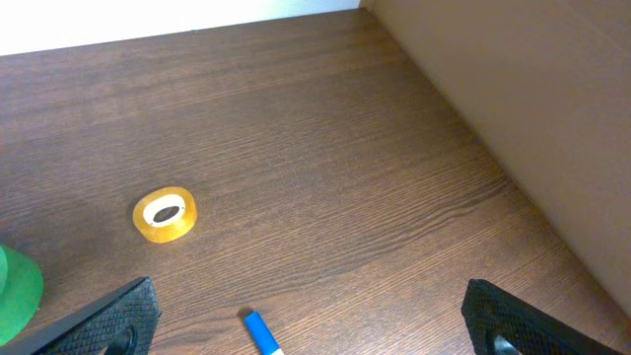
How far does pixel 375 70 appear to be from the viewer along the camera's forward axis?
51.6 cm

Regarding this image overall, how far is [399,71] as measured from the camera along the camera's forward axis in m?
0.53

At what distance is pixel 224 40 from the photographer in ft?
1.61

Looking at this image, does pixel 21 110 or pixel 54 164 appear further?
pixel 21 110

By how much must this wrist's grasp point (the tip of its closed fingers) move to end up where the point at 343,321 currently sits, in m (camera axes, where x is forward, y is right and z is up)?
(0.215, 0.030, -0.106)

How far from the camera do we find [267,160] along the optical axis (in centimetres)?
39.1

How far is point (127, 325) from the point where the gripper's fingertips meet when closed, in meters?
0.05

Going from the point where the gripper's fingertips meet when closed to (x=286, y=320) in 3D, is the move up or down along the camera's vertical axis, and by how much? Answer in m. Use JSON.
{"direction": "down", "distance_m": 0.102}

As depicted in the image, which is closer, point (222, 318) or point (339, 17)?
point (222, 318)

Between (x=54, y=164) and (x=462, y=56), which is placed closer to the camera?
(x=54, y=164)

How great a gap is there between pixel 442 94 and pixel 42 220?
1.788 feet

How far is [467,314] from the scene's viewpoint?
0.09 m

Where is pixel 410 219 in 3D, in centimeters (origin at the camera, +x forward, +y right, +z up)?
(38.3, 11.7, -5.2)

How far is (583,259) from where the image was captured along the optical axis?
39.4 cm

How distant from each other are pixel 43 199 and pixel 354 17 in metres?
0.54

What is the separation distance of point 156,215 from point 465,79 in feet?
1.49

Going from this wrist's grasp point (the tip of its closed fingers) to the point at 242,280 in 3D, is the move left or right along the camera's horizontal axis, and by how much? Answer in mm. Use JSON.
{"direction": "left", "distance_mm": 69}

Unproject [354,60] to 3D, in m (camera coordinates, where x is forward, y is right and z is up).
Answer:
(0.521, 0.068, 0.189)

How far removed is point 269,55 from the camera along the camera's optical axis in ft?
1.61

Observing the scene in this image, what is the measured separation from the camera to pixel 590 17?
32.6 centimetres

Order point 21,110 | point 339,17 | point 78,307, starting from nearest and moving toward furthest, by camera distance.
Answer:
point 78,307
point 21,110
point 339,17

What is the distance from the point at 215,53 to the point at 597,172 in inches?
20.14

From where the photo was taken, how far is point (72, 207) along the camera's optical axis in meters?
0.32

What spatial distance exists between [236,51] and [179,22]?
93 millimetres

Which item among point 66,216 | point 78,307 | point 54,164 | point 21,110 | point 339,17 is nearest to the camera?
point 78,307

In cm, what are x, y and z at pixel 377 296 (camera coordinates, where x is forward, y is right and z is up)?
(32.8, 6.6, -12.3)

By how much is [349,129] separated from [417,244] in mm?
174
